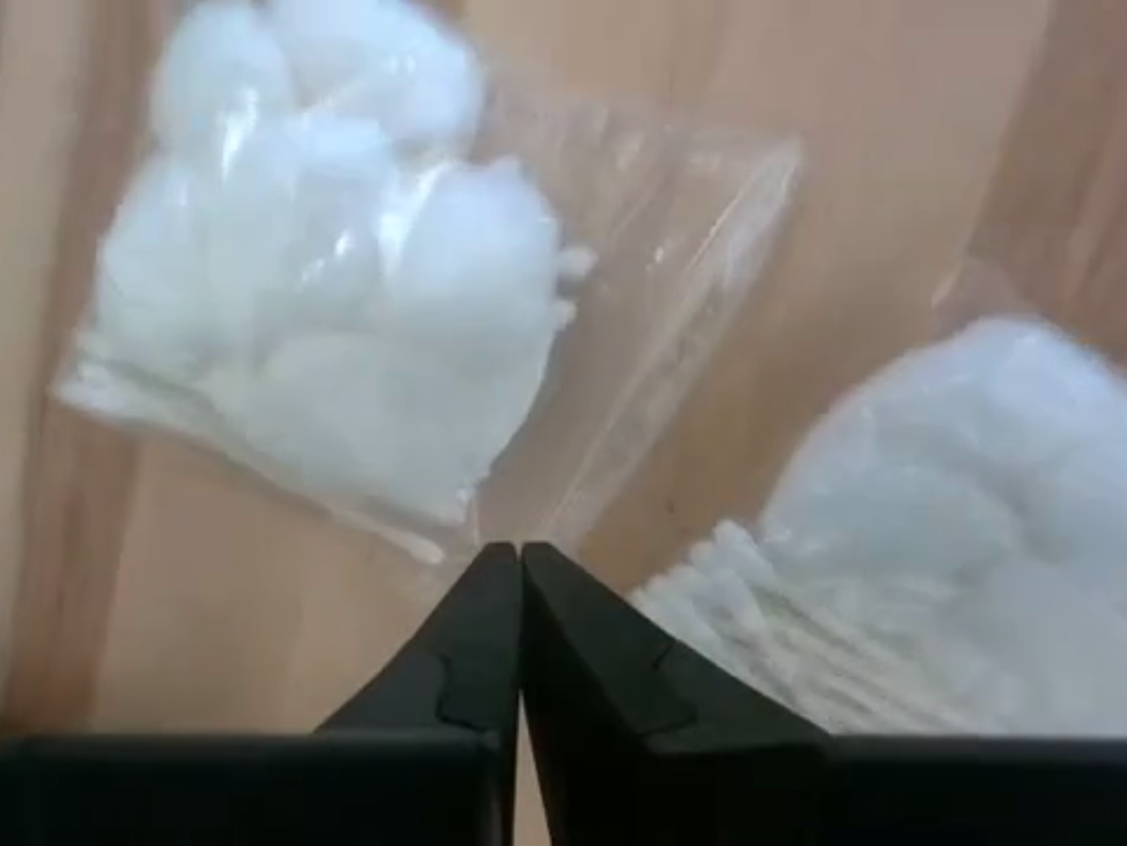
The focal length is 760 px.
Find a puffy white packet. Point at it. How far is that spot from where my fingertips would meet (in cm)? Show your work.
Where the fingertips would meet: at (528, 563), depth ≈ 11.0 cm
Puffy white packet: at (393, 219), depth ≈ 12.9 cm
Forward = object depth - fingertip depth = 12.9 - 11.0 = 1.9 cm
Right of the fingertips ≈ -2.1 cm
Down from the fingertips ≈ -5.5 cm
Total distance = sqrt(forward^2 + right^2 + down^2) = sqrt(1.9^2 + (-2.1)^2 + (-5.5)^2) = 6.2 cm
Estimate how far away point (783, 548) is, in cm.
11.5
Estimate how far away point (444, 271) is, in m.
0.128
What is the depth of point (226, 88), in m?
0.134
